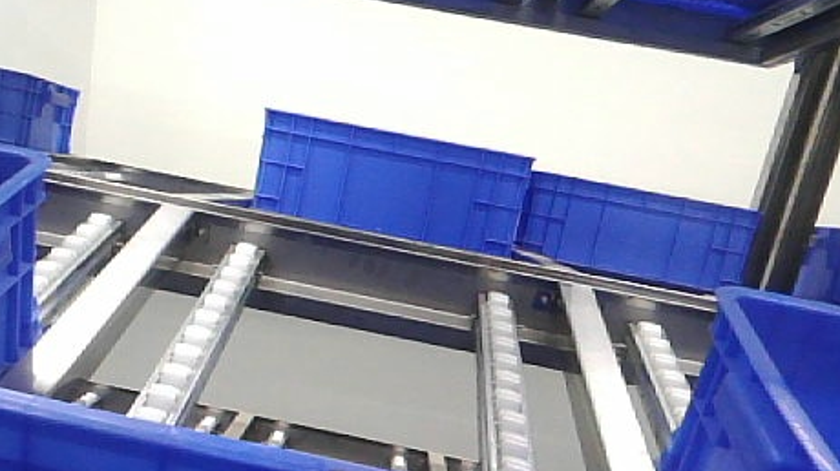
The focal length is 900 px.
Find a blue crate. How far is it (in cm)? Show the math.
Pixel: (329, 172)
Endpoints: (262, 160), (521, 207)
Size in pixels = √((521 − 262)² + (207 − 160)²) = 263 px
Real size ≈ 41.3 cm
Depth = focal length × real size ÷ size in pixels = 900 × 41.3 ÷ 263 = 141.3 cm
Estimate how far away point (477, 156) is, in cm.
139.8
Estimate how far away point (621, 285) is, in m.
1.075
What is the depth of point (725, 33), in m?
1.869
